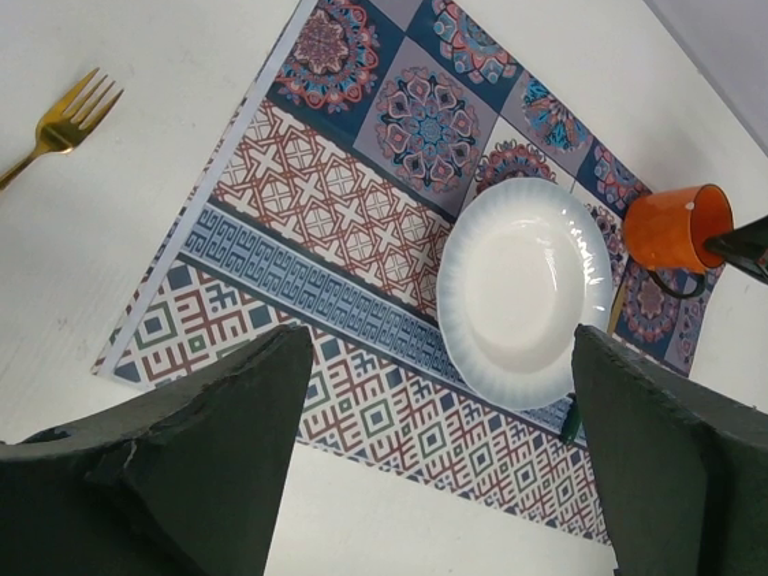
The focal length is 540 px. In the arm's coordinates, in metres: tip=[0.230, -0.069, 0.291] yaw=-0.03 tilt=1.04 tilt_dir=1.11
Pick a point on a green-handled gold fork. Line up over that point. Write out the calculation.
Green-handled gold fork: at (74, 116)
Spot straight below the gripper: (217, 306)
Gap right in the picture ~ -0.087 m
Gap up in the picture ~ 0.119 m
Picture right, in the arm's axes = (cos(yaw), sin(yaw)) = (cos(-0.03), sin(-0.03)) = (1.000, -0.030)
Picture up, in the arm's axes = (-sin(yaw), cos(yaw)) = (0.030, 1.000)
Move = gap right * picture right + gap up * picture up = -0.087 * (1.000, -0.030) + 0.119 * (0.030, 1.000) = (-0.083, 0.122) m
Target = tip + move = (0.230, -0.069) + (-0.083, 0.122) = (0.147, 0.053) m
Length of the move = sqrt((-0.083)**2 + 0.122**2) = 0.148 m
Lined up to begin with (within 0.02 m)? 0.148 >= 0.02, so no
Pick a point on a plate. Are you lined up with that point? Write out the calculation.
Plate: at (524, 274)
Spot straight below the gripper: (217, 306)
Gap right in the picture ~ 0.274 m
Gap up in the picture ~ 0.027 m
Picture right, in the arm's axes = (cos(yaw), sin(yaw)) = (cos(-0.03), sin(-0.03)) = (1.000, -0.030)
Picture up, in the arm's axes = (-sin(yaw), cos(yaw)) = (0.030, 1.000)
Move = gap right * picture right + gap up * picture up = 0.274 * (1.000, -0.030) + 0.027 * (0.030, 1.000) = (0.275, 0.019) m
Target = tip + move = (0.230, -0.069) + (0.275, 0.019) = (0.505, -0.050) m
Length of the move = sqrt(0.275**2 + 0.019**2) = 0.276 m
Lined up (within 0.02 m)? 0.276 >= 0.02, so no
